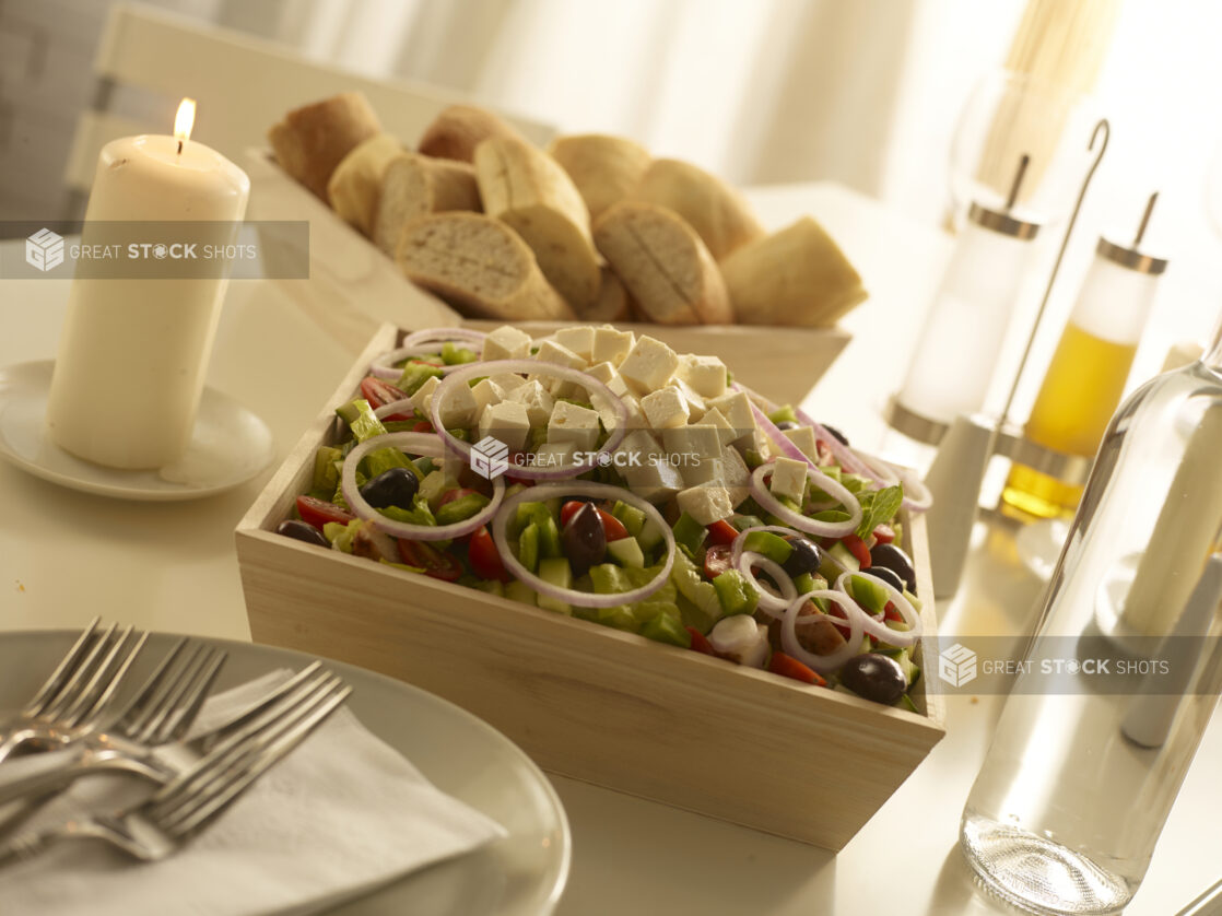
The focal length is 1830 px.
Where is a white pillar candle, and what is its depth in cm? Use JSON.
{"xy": [142, 316], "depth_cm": 69.4}
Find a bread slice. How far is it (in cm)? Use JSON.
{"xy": [478, 268], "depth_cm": 86.7}
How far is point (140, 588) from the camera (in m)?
0.675
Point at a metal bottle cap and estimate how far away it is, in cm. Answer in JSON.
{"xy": [1006, 214], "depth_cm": 90.5}
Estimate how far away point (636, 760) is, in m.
0.632
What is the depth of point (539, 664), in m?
0.613
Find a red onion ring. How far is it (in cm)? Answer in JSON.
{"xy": [533, 368], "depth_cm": 69.2}
